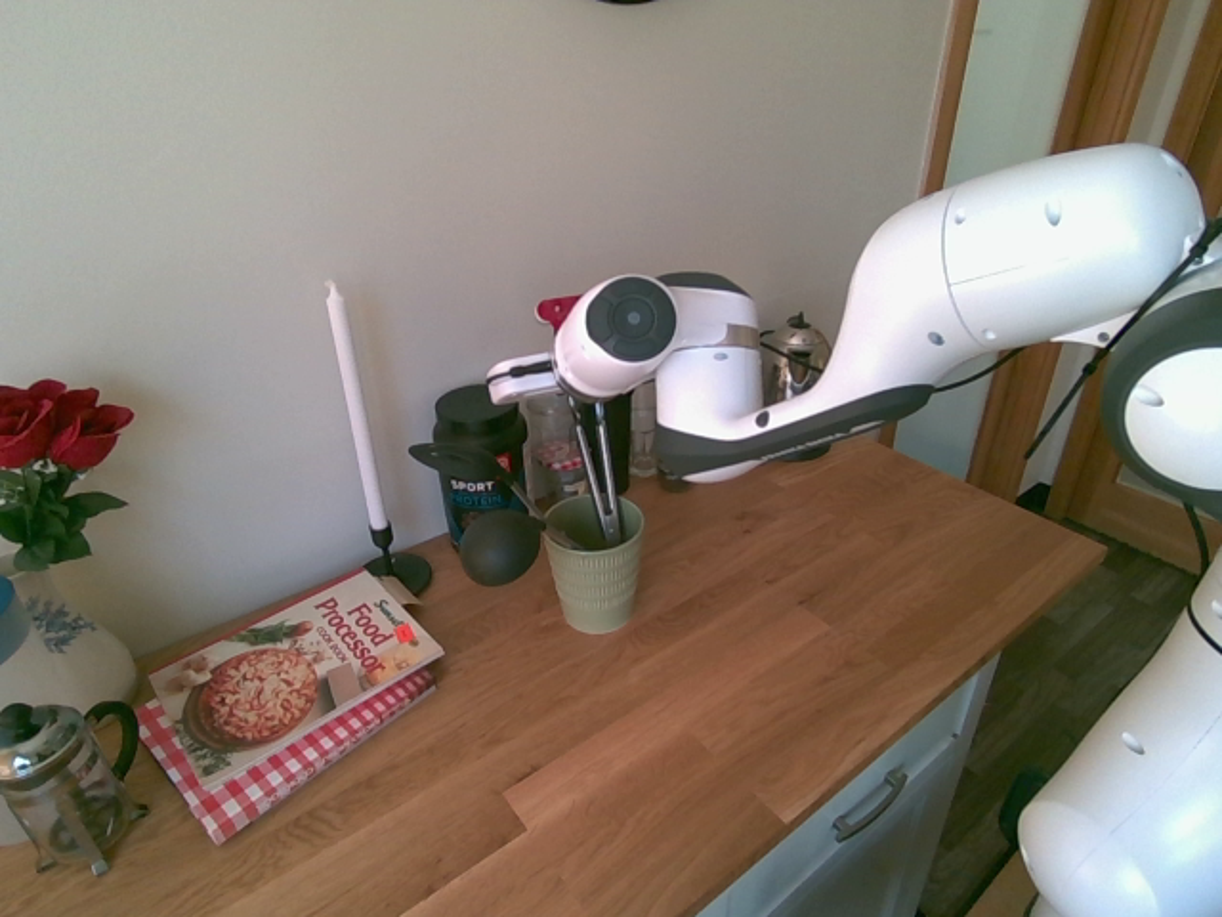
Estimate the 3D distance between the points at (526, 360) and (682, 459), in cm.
20.4
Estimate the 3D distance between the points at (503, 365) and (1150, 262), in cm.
53.0
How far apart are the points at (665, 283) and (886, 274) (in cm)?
21.3
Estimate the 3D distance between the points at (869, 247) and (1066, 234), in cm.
12.4
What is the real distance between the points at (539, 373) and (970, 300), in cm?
40.8
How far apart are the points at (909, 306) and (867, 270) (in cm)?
4.2
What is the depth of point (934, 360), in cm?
50.0
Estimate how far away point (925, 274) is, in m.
0.466
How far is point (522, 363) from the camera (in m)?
0.753
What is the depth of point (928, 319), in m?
0.477
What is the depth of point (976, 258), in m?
0.442
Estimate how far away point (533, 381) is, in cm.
75.5
